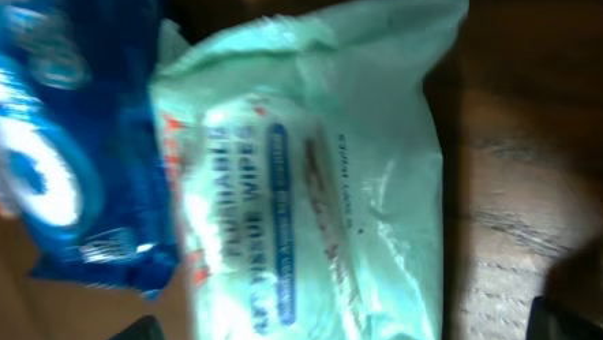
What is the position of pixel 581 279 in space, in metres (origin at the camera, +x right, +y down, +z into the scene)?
(0.060, 0.023, 0.089)

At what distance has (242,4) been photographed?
4.93 inches

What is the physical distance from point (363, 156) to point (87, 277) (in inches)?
3.47

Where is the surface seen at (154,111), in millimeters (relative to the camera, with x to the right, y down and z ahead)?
(-34, -14, 107)

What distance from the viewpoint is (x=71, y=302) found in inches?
9.51

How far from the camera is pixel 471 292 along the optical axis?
0.10 meters

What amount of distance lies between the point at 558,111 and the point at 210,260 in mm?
80

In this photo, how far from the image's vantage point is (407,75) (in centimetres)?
9.1

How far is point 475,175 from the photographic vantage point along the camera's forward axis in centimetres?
9.8

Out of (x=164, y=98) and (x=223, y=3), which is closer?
(x=164, y=98)

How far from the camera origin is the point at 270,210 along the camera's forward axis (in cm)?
9.5

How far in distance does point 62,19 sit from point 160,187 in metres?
0.04

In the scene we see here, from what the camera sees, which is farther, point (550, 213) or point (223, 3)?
point (223, 3)

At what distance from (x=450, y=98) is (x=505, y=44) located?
16mm

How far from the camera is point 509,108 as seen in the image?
9.0cm

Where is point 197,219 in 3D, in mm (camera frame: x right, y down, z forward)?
(-23, 11, 101)

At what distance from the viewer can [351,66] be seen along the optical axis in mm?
90

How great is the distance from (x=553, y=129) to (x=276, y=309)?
0.07 metres

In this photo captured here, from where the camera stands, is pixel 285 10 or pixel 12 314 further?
pixel 12 314

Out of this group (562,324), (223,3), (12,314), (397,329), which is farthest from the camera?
(12,314)

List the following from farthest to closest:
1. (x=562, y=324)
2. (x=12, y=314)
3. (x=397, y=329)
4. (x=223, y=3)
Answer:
(x=12, y=314), (x=223, y=3), (x=397, y=329), (x=562, y=324)

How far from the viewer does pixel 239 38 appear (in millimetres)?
97

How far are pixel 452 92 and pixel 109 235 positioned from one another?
9.3cm
